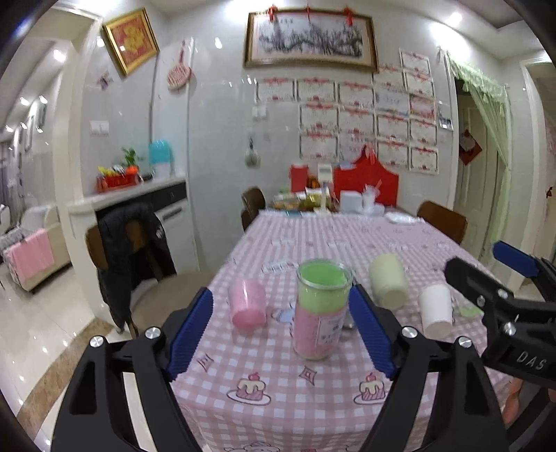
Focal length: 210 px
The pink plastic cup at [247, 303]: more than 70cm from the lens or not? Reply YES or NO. NO
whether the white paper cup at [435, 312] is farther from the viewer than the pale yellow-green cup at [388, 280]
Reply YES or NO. NO
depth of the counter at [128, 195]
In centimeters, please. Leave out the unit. 89.8
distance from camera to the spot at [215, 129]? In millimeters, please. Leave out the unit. 1367
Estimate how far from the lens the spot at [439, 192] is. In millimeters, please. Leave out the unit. 1321
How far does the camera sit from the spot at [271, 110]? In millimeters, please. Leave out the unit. 1288
